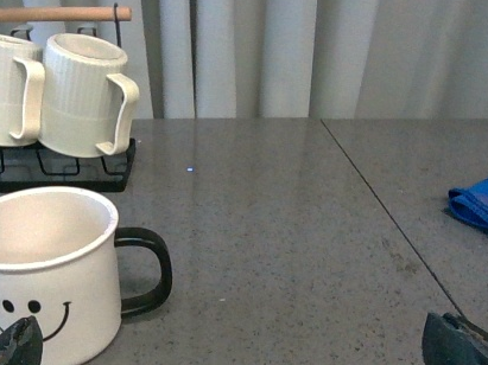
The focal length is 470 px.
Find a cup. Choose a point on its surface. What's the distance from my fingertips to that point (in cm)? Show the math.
Where the fingertips would meet: pixel (216, 326), depth ~ 10.0 cm
Cup: pixel (38, 247), depth ~ 32.7 cm
Forward = object depth - fingertip depth = 32.7 - 10.0 = 22.7 cm
Right of the fingertips ~ -10.6 cm
Down from the fingertips ~ -0.4 cm
Distance = sqrt(forward**2 + right**2 + down**2) = sqrt(22.7**2 + (-10.6)**2 + (-0.4)**2) = 25.1 cm
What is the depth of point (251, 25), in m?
0.689
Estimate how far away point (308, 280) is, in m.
0.373
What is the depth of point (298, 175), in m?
0.545
